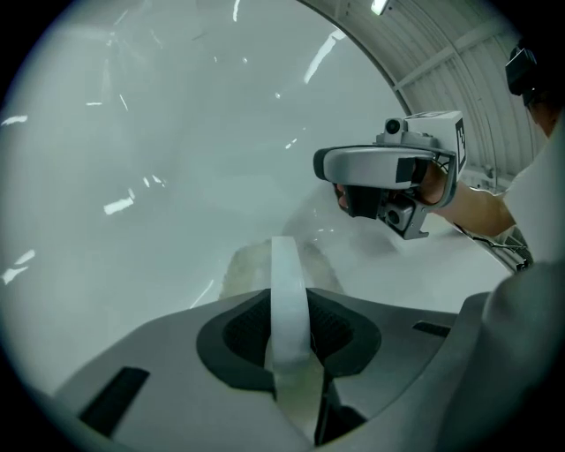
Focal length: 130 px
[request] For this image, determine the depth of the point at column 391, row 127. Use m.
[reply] 0.113
